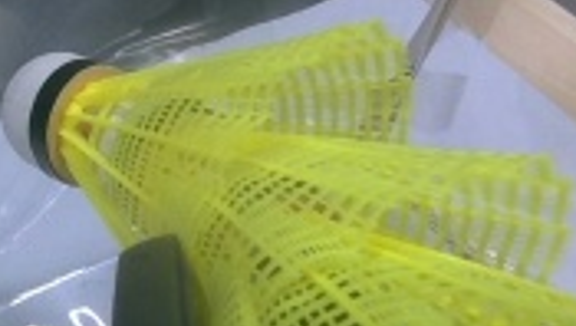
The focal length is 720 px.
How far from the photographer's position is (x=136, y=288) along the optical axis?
0.293 ft

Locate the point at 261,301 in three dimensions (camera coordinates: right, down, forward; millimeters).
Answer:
(-3, 18, 91)

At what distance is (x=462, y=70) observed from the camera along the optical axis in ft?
1.25

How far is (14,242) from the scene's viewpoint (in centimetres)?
26.3

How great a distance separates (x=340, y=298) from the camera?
0.09 m

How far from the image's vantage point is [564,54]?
435mm

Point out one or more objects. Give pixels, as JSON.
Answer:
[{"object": "shuttlecock", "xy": [350, 268]}]

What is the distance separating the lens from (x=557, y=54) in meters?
0.43

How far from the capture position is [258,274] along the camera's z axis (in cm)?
9.5

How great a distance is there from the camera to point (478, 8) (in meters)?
0.45
